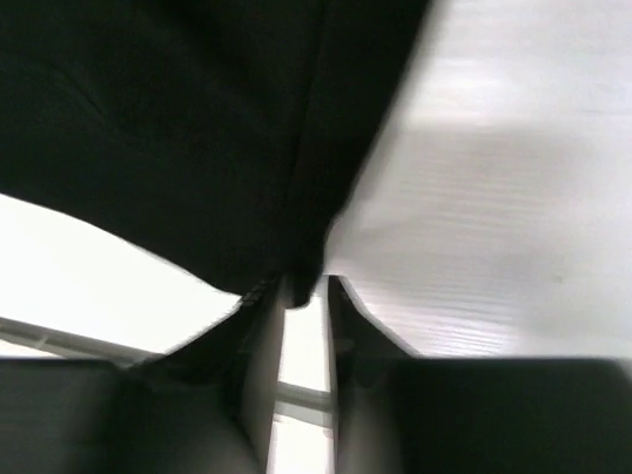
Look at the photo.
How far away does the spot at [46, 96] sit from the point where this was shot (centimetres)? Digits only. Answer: 16.3
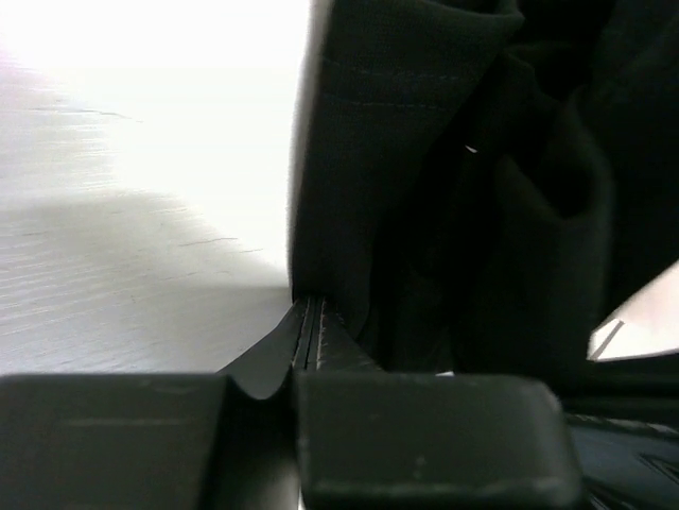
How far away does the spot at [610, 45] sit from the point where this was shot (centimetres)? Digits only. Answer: 14.2
